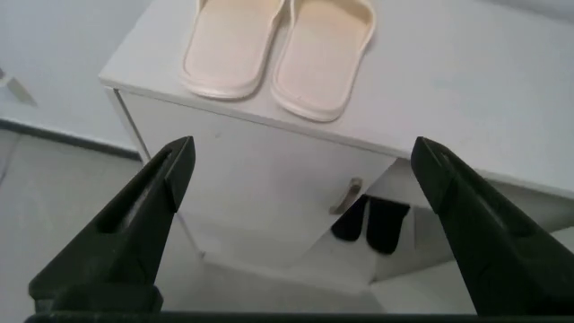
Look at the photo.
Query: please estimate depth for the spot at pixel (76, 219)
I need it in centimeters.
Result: About 83.0 cm.
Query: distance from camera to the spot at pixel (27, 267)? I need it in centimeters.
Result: About 76.6 cm.
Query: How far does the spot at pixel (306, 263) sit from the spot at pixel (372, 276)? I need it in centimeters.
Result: About 17.9 cm.
